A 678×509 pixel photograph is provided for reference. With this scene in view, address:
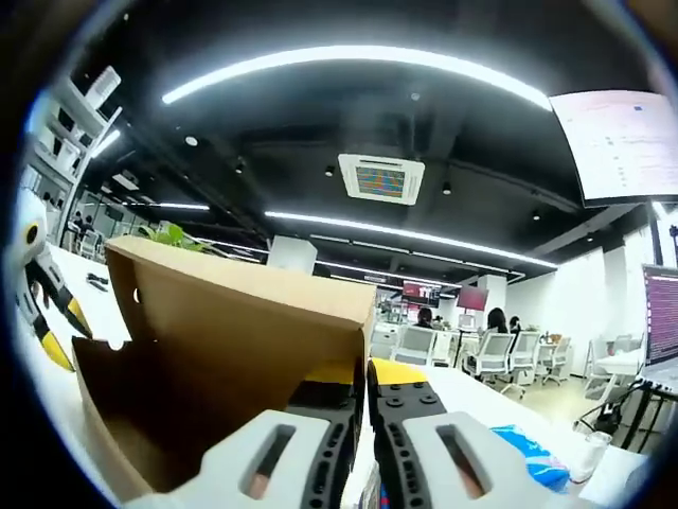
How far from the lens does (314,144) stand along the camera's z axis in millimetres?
2345

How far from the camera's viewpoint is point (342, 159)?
2.291 m

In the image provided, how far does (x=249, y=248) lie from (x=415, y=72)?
533.9cm

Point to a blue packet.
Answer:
[524,451]

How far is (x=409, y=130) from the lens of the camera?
1.947 m

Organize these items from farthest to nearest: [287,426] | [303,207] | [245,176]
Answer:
[303,207], [245,176], [287,426]

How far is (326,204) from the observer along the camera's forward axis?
3555mm

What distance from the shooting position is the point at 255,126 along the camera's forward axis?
2.096 metres

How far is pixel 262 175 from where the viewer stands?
3.025 meters

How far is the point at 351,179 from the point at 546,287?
15.993ft

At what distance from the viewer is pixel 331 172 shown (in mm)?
2722

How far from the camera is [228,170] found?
9.590 ft

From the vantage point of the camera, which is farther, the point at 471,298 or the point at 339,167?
the point at 471,298

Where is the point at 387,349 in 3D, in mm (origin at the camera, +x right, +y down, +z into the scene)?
(417, 1236, 2827)

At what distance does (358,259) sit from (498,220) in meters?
3.423

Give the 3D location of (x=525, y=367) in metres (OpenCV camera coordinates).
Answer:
(2.478, 1.599, 2.260)

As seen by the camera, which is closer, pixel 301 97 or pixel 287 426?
pixel 287 426

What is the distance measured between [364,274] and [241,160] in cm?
383.5
